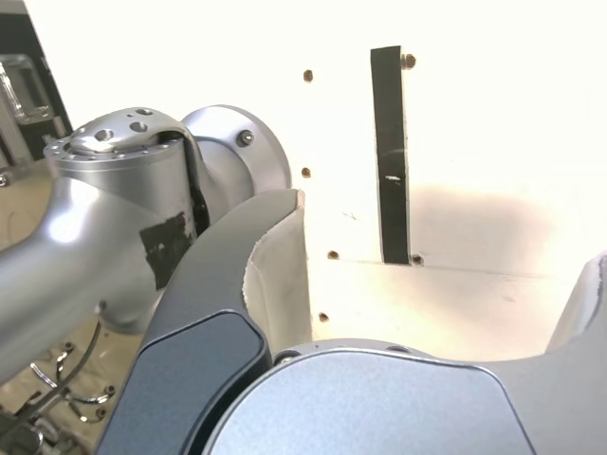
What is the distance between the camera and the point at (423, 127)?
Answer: Approximately 23.1 centimeters
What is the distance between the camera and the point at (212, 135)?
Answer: Approximately 26.1 centimeters
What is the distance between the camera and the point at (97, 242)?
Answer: Approximately 17.5 centimeters
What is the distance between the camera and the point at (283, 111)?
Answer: Approximately 25.9 centimeters
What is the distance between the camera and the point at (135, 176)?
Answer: Approximately 17.4 centimeters
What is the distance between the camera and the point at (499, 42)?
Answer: Approximately 19.8 centimeters
